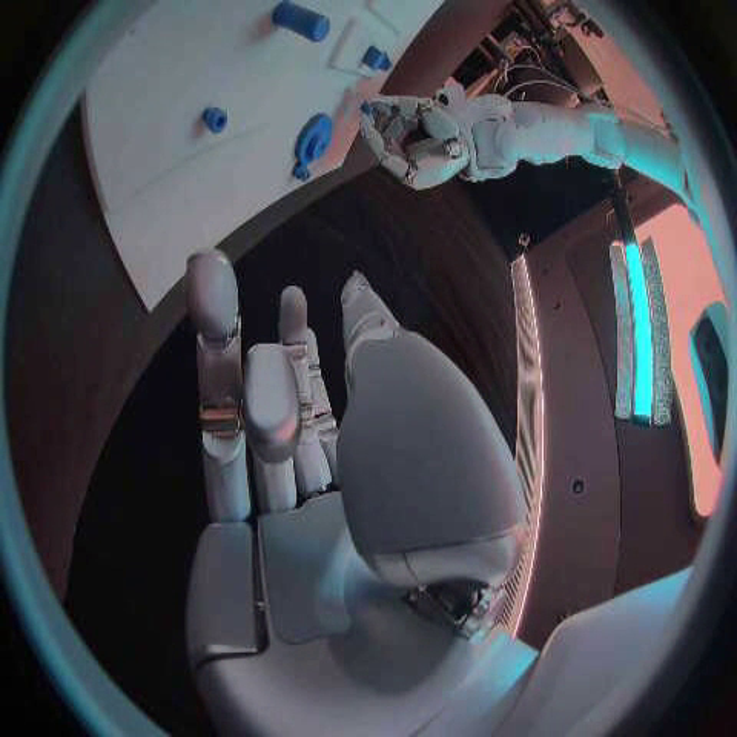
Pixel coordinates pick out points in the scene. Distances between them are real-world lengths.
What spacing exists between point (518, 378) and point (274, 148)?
93.46 inches

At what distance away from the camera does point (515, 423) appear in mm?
1609

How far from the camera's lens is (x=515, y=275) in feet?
7.44

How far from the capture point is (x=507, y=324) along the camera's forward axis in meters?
1.80

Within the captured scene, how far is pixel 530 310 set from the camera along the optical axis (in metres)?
1.93

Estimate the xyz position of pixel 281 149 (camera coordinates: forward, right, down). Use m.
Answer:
(0.181, -0.096, -0.204)

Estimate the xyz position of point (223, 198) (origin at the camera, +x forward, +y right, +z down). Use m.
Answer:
(0.156, -0.144, -0.138)

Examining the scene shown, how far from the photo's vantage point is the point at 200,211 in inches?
5.42

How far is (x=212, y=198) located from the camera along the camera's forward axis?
0.468 feet

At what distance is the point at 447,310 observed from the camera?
113.9 centimetres

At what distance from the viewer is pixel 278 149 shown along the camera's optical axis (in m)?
0.18

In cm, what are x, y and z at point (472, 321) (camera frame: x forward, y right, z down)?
(130.7, 74.5, -24.9)

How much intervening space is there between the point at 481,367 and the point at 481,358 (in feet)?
0.19

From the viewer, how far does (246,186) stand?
175mm
